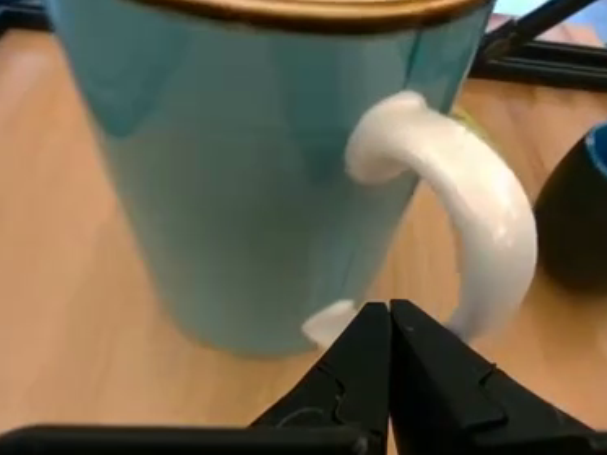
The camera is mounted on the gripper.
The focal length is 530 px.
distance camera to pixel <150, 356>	32 centimeters
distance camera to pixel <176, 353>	32 centimeters
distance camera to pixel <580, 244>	35 centimeters
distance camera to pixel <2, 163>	42 centimeters
